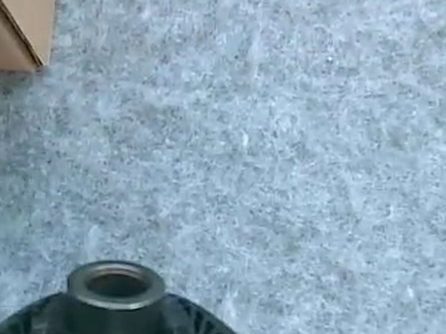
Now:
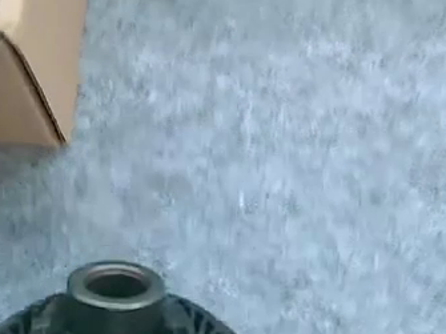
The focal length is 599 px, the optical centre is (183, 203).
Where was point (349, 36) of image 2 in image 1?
out of view
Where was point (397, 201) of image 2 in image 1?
[420, 143]
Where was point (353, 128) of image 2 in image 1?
[377, 57]
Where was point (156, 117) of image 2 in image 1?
[149, 38]
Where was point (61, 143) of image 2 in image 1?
[38, 67]
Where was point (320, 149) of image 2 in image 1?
[337, 81]
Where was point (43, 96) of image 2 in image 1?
[13, 19]
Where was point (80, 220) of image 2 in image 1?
[62, 158]
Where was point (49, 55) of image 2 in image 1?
out of view
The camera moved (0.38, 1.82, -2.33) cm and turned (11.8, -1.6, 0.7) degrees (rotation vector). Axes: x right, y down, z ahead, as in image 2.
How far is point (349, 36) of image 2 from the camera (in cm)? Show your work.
Match in image 1: out of view, so can't triangulate
Depth by eye ~ 21.0 cm
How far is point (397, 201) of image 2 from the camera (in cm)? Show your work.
Match in image 1: (420, 143)
Lens distortion: small
With the camera's turn undone = (420, 143) rotated by (-11.8, 1.6, -0.7) degrees = (440, 264)
Parallax in y = 264 - 201 = 63 px
Pixels from centre = 264 - 203 = 61 px
Depth = (focal length * move down - pixels from centre * move ahead) / parallax = (599 * 1.82 - 61 * (-2.33)) / 63 = (1090.18 - (-142.13)) / 63 = 1232.31 / 63 = 19.6 cm
